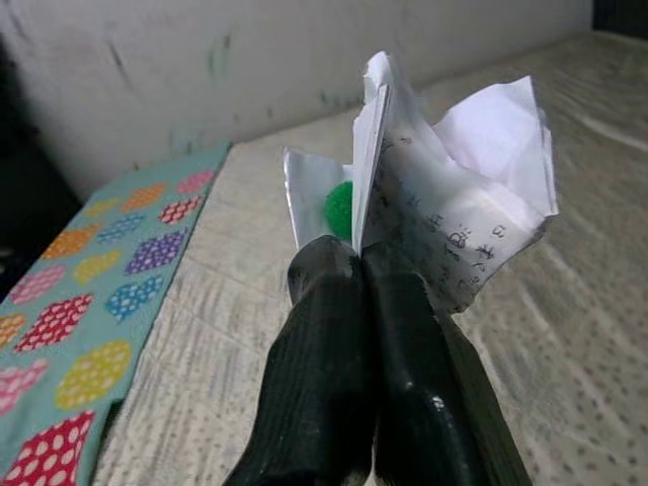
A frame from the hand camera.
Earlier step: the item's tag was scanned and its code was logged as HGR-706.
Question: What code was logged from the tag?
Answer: The logged code was HGR-706.

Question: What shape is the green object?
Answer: Round, like a ball

Question: please estimate depth for the crumpled white paper at (456, 201)
[millimeters] A rough figure will do. Number only.
Answer: 110

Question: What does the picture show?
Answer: A black gripper is at a crumpled white sheet with handwriting on it, above a pale patterned cloth surface with a colourful patterned fabric on the left.

Question: Give me the range from the camera to the spot at (186, 373). [millimeters] A rough figure will do. Number only.
Answer: 620

Question: What distance separates the spot at (55, 435) from the camera? [millimeters] A rough figure will do. Number only.
Answer: 596

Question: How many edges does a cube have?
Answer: Twelve edges

Question: Using depth, how far is the spot at (55, 435) from the spot at (488, 243)? [millimeters] A rough figure will do. Number only.
Answer: 708

